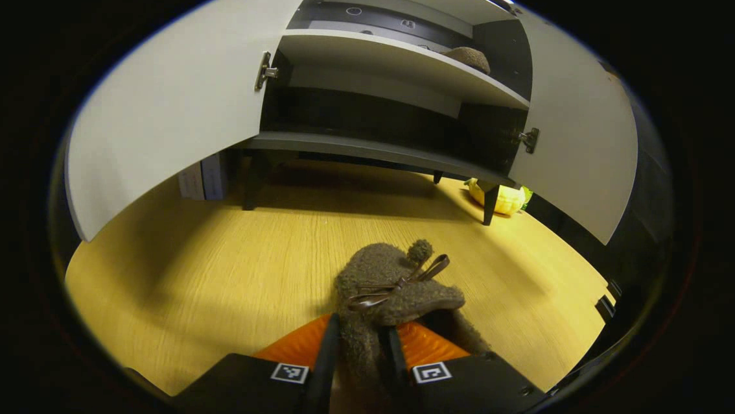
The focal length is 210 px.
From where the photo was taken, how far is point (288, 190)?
366 mm

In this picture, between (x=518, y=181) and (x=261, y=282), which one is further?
(x=518, y=181)

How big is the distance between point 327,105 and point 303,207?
0.320 m

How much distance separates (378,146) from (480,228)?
27.4 centimetres

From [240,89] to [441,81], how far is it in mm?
386

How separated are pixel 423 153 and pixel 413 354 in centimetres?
32.7

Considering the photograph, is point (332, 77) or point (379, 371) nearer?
point (379, 371)

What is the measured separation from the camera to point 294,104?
0.436 meters

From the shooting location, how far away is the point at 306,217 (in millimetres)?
298

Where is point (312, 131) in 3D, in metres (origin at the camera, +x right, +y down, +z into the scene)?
(-0.096, -0.152, 0.334)

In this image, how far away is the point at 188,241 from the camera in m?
0.190

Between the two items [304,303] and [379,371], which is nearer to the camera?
[379,371]

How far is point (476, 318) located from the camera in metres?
0.175

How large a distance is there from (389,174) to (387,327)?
50.7cm

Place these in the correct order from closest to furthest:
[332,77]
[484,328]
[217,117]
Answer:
[217,117]
[484,328]
[332,77]

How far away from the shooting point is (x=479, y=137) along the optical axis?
43.7 centimetres

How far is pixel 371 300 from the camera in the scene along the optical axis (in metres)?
0.123

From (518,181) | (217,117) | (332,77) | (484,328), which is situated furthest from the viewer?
(332,77)

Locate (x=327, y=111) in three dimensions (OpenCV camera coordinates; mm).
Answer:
(-97, -271, 462)

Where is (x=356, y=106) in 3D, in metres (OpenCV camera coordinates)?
(-0.025, -0.289, 0.469)

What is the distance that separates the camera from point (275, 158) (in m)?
0.269

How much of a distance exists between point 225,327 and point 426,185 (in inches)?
21.46

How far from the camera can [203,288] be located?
0.142 metres
